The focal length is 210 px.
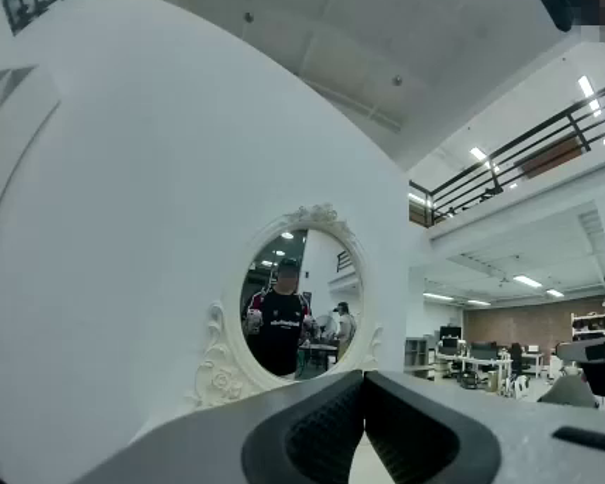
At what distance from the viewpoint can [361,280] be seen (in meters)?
0.81

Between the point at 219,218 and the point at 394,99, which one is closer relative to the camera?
the point at 219,218

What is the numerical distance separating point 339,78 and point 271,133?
382.3 cm

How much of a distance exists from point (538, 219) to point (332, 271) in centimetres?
239.7

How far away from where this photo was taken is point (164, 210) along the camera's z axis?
700mm

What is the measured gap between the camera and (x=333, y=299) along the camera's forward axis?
80.3cm

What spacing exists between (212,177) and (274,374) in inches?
28.38

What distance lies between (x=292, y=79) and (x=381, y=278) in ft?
3.79

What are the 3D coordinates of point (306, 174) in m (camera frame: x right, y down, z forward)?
(0.012, -0.281, 0.886)

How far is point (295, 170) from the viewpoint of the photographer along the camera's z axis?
87.7cm

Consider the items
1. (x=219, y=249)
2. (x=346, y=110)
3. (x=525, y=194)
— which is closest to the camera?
(x=219, y=249)

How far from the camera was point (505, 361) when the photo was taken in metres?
2.97

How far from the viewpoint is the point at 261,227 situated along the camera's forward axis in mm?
762

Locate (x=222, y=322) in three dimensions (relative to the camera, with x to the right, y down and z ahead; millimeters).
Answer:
(-257, 241, 638)

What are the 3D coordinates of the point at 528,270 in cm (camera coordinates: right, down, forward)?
(444.4, 44.1, 272.5)

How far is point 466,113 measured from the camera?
2.76 m

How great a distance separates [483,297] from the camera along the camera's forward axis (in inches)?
151.35

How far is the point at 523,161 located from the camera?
1.77 meters

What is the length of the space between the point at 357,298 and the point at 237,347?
48.5 cm

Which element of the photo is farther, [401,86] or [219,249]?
[401,86]

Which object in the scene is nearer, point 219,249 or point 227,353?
point 227,353

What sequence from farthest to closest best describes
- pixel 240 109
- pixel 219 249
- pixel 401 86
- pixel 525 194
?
pixel 401 86, pixel 525 194, pixel 240 109, pixel 219 249

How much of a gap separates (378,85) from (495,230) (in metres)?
3.36
